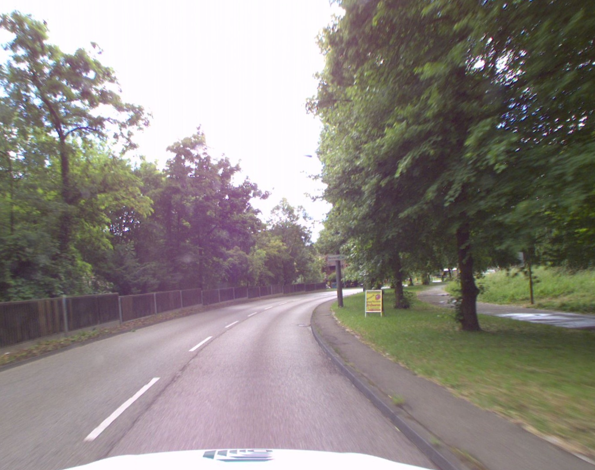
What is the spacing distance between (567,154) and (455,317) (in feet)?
16.5

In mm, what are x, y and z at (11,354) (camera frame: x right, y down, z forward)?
(-6284, 2540, 8343)

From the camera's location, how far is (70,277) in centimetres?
1469

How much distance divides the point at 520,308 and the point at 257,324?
454 inches

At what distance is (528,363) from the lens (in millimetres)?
7124

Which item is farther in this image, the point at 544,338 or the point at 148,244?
the point at 148,244

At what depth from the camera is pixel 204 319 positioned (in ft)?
65.2

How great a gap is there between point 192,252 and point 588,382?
23766 mm

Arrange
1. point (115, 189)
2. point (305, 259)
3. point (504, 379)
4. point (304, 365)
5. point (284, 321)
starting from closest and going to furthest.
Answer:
point (504, 379) < point (304, 365) < point (115, 189) < point (284, 321) < point (305, 259)

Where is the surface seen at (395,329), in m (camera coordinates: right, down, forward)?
(2.50, 2.49, 11.62)

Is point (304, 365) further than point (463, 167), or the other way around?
point (463, 167)

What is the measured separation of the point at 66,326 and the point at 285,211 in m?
45.0

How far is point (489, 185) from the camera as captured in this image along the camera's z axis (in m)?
8.78

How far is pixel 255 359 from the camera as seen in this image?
8803 mm

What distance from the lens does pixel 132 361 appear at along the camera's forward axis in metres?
8.43

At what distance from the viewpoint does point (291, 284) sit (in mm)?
53758

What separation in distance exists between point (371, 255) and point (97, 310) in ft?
29.1

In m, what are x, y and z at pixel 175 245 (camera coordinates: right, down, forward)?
(-8.25, 0.69, 27.70)

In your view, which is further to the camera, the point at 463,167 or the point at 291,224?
the point at 291,224

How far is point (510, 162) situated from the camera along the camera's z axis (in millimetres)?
9073

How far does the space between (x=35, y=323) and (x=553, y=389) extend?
1033cm

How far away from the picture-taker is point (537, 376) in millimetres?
5818

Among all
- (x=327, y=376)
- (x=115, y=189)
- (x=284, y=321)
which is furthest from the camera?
(x=284, y=321)
